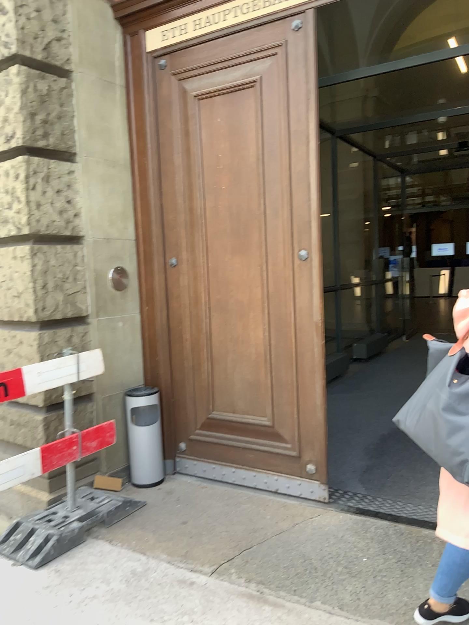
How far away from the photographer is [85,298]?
3.32 metres

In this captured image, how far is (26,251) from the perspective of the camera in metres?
3.12

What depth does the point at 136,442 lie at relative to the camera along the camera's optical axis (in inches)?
131

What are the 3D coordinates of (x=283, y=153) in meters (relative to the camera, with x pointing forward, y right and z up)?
(3.00, 0.28, 0.90)

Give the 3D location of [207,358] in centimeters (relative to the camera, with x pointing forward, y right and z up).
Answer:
(344, -18, -32)

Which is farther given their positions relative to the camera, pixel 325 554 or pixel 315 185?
pixel 315 185

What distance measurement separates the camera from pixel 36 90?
304cm

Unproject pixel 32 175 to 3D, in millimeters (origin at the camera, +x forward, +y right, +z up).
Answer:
(3043, -1188, 787)

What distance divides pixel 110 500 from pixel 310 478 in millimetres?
1201

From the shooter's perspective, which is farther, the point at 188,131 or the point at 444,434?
the point at 188,131

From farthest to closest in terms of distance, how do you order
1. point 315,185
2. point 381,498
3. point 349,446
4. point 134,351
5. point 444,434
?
point 349,446 > point 134,351 > point 381,498 > point 315,185 > point 444,434

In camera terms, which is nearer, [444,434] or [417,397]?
[444,434]

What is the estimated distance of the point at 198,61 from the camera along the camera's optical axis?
326 cm

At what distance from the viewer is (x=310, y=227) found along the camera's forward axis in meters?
2.99

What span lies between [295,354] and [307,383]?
0.19 metres

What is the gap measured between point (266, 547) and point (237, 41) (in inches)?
112

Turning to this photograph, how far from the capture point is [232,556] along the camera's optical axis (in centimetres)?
256

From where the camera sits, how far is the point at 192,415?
3.53 m

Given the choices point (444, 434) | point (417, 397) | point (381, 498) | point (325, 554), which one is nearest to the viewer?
point (444, 434)

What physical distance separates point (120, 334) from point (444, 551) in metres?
2.37

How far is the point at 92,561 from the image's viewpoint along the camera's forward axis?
8.50 feet

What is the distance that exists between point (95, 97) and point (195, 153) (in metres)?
0.74

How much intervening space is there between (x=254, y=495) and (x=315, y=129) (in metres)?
2.21
